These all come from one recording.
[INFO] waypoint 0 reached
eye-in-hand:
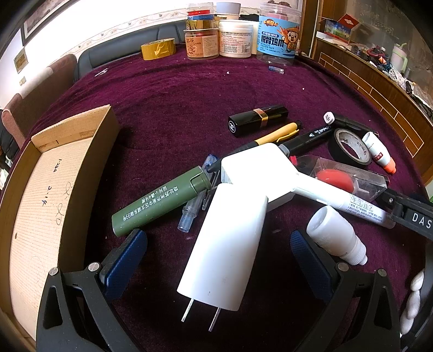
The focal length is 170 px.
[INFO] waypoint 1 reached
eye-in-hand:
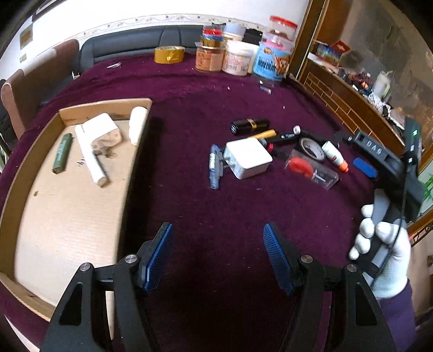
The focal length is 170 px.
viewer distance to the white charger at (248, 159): 0.198 m
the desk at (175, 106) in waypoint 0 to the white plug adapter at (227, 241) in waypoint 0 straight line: 0.186 m
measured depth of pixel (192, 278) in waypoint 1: 0.130 m
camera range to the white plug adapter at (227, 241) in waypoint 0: 0.065 m
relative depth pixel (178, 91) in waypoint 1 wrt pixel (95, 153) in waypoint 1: 0.142 m
